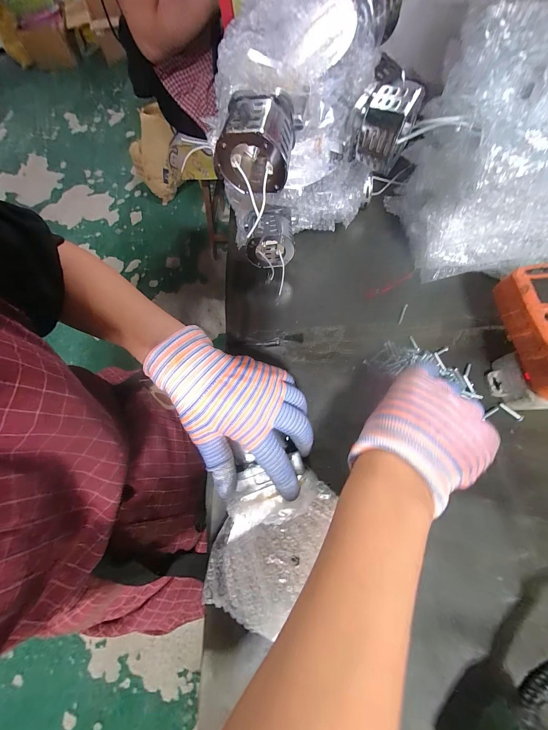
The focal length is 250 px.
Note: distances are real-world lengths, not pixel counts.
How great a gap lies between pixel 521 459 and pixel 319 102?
37.0 cm

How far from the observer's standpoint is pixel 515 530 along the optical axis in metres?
0.230

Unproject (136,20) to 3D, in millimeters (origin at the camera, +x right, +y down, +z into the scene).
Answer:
(-333, -838, 615)

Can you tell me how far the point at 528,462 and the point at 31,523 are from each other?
41.2cm

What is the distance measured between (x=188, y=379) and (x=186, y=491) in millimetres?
209

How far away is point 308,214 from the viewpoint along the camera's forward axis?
0.306 meters

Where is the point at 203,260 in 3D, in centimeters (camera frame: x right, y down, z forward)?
(-37.6, -56.2, 135.6)

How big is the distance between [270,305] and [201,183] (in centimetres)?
93.5

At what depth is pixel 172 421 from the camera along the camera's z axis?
1.150 feet

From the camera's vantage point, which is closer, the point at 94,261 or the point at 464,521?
the point at 464,521

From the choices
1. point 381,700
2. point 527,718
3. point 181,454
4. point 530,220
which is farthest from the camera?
point 181,454

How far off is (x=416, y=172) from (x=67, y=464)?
1.515 feet

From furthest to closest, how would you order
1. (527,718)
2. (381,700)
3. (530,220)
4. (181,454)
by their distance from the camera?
1. (181,454)
2. (530,220)
3. (527,718)
4. (381,700)

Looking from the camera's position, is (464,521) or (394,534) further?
(464,521)

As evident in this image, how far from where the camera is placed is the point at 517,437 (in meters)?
0.254

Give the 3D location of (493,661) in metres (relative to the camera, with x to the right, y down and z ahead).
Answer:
(0.171, 0.231, 0.197)

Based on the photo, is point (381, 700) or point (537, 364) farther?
point (537, 364)

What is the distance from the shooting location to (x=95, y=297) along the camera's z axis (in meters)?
0.235

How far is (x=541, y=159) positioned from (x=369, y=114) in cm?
13.7

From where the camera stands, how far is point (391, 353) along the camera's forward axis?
28.6 centimetres

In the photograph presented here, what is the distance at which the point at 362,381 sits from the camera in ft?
0.916

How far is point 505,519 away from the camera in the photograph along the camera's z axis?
233 mm

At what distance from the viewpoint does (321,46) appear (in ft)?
0.662
